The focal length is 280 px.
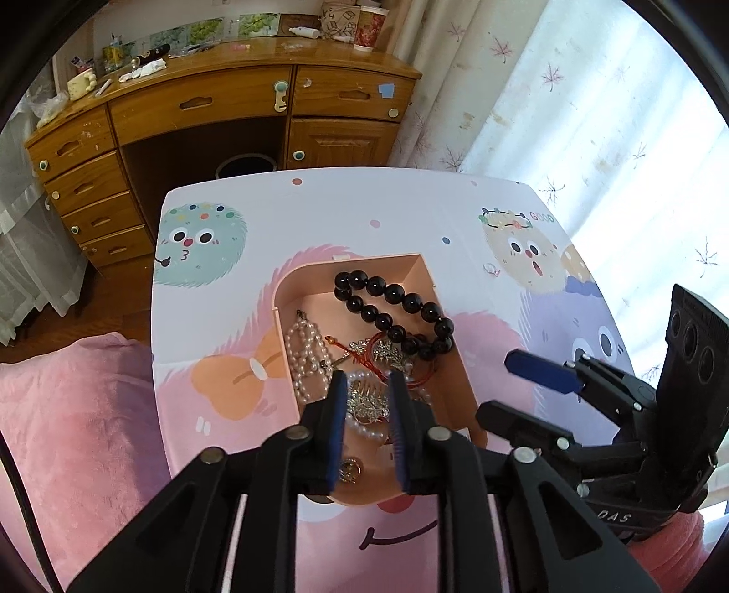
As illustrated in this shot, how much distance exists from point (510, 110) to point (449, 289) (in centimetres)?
42.5

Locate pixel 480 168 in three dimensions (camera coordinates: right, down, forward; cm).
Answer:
(25.6, -30.6, 51.7)

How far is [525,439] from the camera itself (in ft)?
0.361

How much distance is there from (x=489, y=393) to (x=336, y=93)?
0.740m

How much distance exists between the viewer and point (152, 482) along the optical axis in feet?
0.923

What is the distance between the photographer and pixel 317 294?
0.248 metres

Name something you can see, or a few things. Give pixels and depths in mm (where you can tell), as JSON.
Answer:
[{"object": "black bead bracelet", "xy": [397, 314]}, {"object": "pink open box", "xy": [421, 266], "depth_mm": 236}, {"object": "small pink-stone ring", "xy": [490, 269]}, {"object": "curtain", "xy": [570, 114]}, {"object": "pink blanket", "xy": [68, 432]}]

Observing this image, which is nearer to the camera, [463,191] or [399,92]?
[463,191]

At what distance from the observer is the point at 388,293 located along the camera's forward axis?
0.204 metres

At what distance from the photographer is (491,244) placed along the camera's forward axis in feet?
1.138

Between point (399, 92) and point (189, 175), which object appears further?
point (189, 175)

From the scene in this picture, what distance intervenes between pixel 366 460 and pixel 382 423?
33mm

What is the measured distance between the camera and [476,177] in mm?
428

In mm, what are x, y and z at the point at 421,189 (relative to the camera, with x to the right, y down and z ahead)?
(83, -169, 365)

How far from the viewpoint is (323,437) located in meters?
0.072

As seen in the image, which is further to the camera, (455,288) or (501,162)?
(501,162)

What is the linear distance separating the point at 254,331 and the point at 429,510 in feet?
0.693

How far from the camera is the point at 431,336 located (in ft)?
0.745
